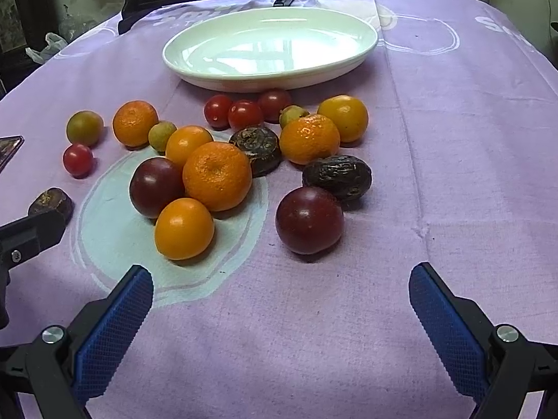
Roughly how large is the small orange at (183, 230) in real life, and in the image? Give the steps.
Physical size ~ 3.6 cm
Edge pixels: (176, 199), (191, 259)
Size in pixels = sqrt((191 - 176)**2 + (259 - 199)**2) = 62 px
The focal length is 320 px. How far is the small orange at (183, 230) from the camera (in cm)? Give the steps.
Distance from the camera = focal length * physical size / size in pixels = 320 * 3.6 / 62 = 18.6 cm
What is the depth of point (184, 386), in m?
0.131
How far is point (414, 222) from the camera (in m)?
0.192
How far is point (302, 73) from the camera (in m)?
0.262
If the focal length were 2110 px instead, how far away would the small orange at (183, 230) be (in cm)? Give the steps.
Distance from the camera = focal length * physical size / size in pixels = 2110 * 3.6 / 62 = 122.5 cm
